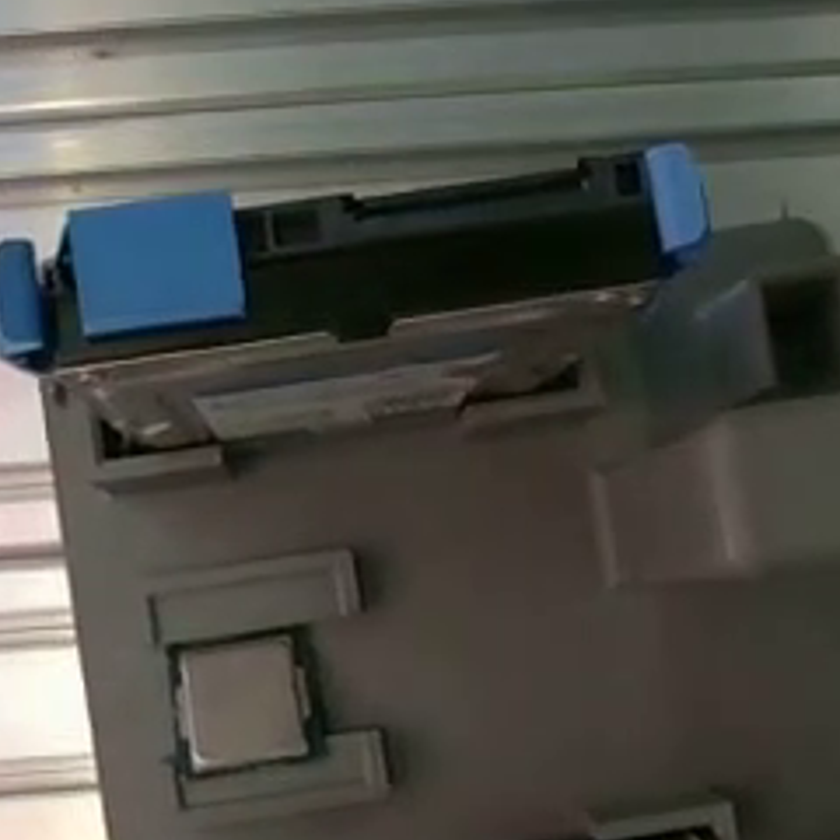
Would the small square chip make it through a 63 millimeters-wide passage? yep
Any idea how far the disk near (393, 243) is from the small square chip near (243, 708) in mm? 166 millimeters
